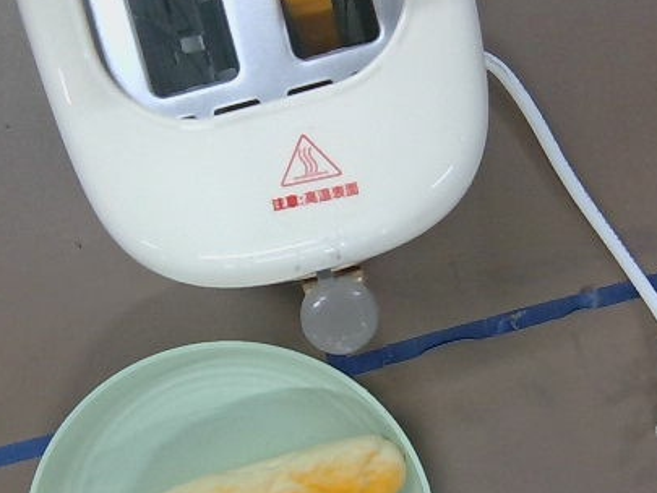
How far does the white toaster at pixel (294, 174) lie from the point of view of this shot? Answer in a sentence.

Relative to the camera, the white toaster at pixel (294, 174) sits at a depth of 0.217 m.

How much distance separates the camera from the spot at pixel (15, 248)? Answer in a sentence.

The spot at pixel (15, 248) lies at roughly 0.377 m from the camera.

The spot at pixel (399, 488) is how far from the camera? Answer in a sentence.

The estimated depth of the spot at pixel (399, 488) from the camera is 0.364 m.

Tell me how far into the scene the spot at pixel (104, 333) sits, measured from the camera. Answer in a sentence.

Along the camera's viewing axis, the spot at pixel (104, 333) is 0.378 m out.

depth from camera for the spot at pixel (21, 250)
Tell me briefly.

The spot at pixel (21, 250) sits 0.377 m from the camera.

Estimate the camera's range to the spot at pixel (620, 99). Tell me briefly.

The spot at pixel (620, 99) sits 0.369 m from the camera.

Estimate the distance from the camera to the spot at pixel (422, 454). Answer in a sentence.

From where the picture was taken, the spot at pixel (422, 454) is about 0.377 m away.

